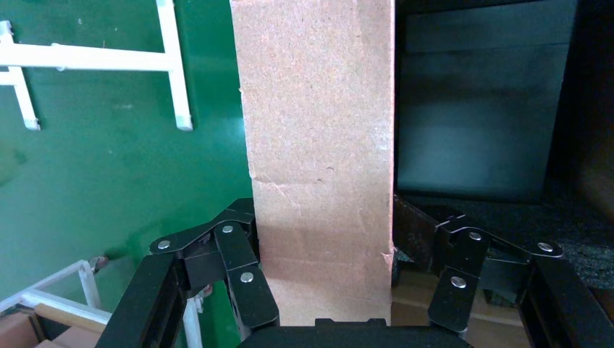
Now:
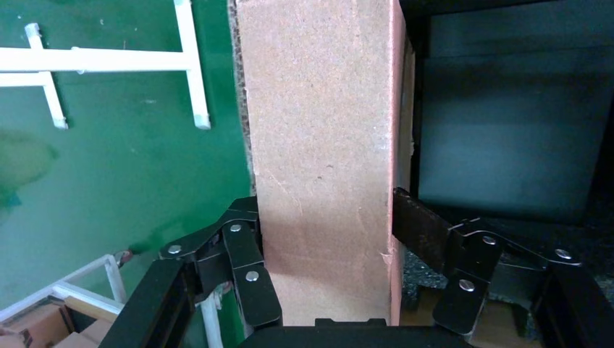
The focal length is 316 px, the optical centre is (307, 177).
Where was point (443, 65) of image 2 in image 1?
[417, 62]
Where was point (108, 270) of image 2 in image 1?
[82, 277]
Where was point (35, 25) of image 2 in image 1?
[6, 23]
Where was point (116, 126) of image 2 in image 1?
[93, 127]
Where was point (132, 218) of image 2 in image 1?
[109, 222]
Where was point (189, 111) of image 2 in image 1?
[170, 112]
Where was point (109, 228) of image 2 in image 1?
[84, 233]
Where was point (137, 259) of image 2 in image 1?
[114, 264]
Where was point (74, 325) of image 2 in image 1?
[44, 334]
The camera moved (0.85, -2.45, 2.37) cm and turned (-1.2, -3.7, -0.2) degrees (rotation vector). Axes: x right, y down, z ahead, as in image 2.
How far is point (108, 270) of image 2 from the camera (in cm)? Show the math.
In image 1: (82, 277)
Lens distortion: small
Without the rotation = (82, 277) rotated by (1.2, 3.7, 0.2) degrees = (112, 265)
Shift in y = 265 − 270 = -5 px, too small to triangulate
Estimated depth ≈ 192.2 cm
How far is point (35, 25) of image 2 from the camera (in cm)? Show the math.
In image 1: (6, 23)
Lens distortion: small
Without the rotation = (6, 23) rotated by (1.2, 3.7, 0.2) degrees = (40, 23)
Shift in x = 40 − 35 = 5 px, too small to triangulate
Estimated depth ≈ 143.7 cm
